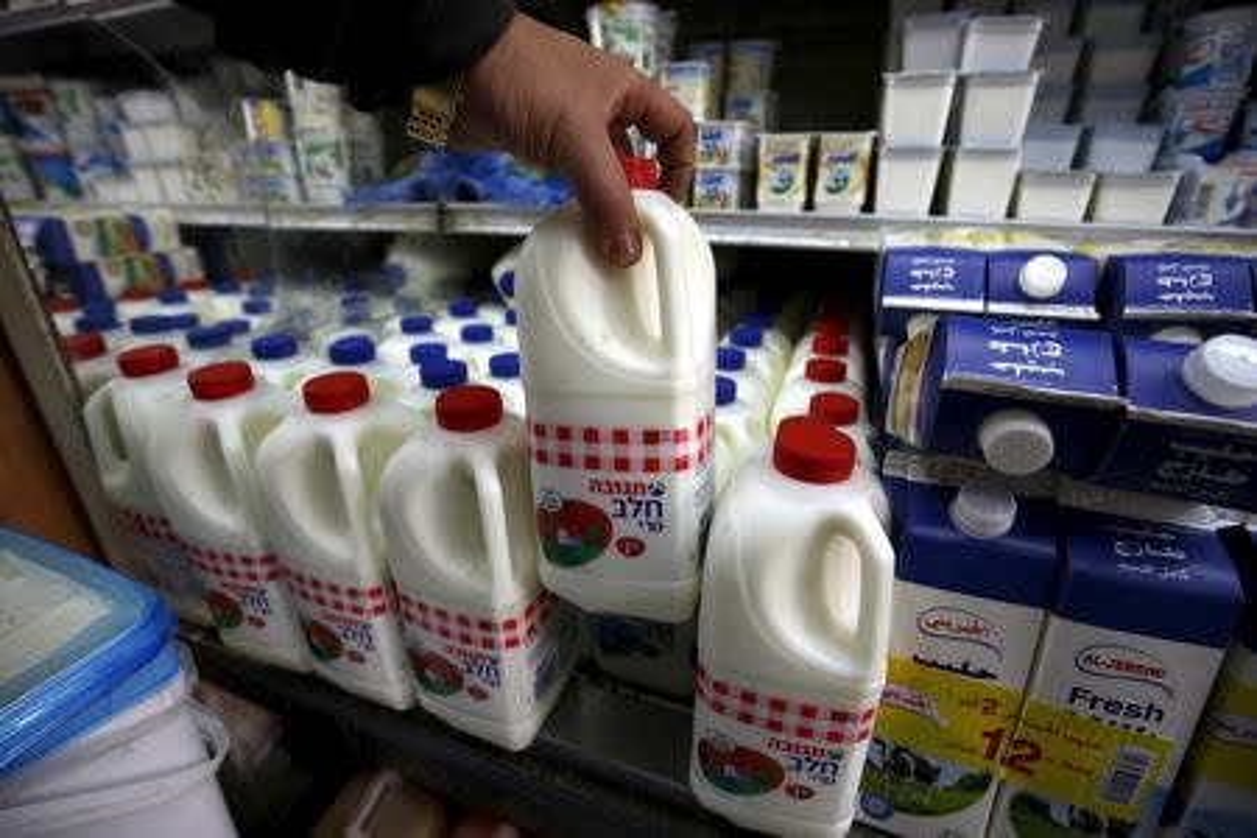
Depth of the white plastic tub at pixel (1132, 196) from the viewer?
63.7 cm
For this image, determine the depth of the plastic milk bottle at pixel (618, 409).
39.9 cm
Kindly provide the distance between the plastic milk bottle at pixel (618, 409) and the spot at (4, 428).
62.7 cm
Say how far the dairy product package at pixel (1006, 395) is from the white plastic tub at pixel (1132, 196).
39.1 cm
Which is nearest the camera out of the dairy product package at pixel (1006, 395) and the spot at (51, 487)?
The dairy product package at pixel (1006, 395)
